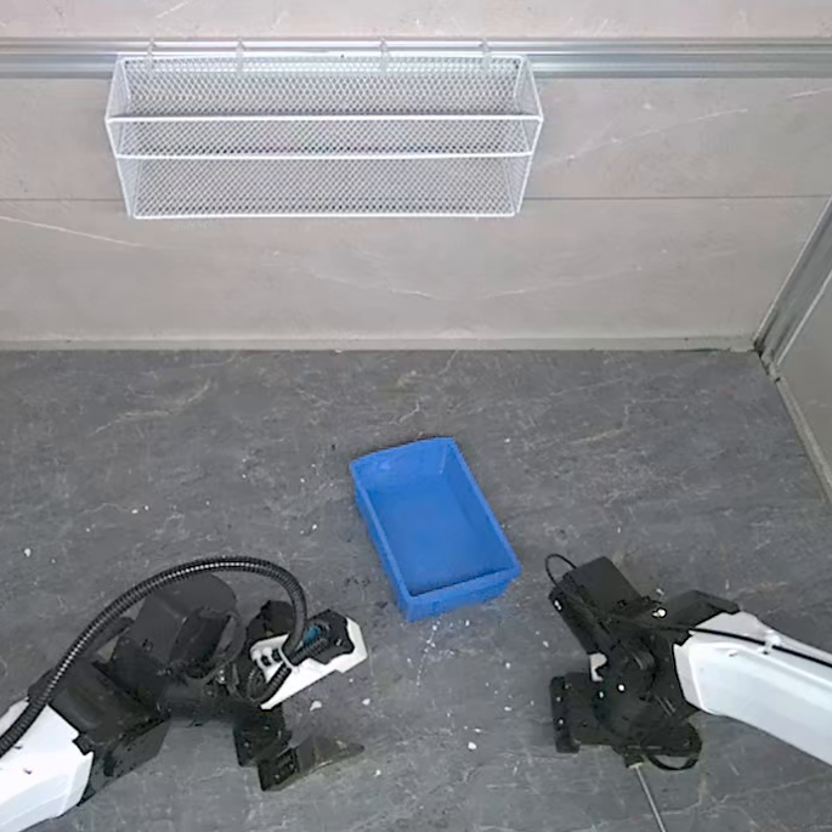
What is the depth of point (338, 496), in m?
1.075
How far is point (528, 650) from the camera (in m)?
0.949
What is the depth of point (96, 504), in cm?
107.0
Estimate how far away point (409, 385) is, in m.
1.195
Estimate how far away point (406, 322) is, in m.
1.246
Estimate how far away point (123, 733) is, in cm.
58.9
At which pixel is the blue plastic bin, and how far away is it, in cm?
(441, 543), 104.1 cm
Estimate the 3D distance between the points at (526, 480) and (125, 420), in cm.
51.8
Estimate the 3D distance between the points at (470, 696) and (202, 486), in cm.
40.0
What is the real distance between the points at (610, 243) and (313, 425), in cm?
45.0
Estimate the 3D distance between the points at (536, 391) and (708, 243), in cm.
29.1
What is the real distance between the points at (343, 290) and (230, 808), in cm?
66.2
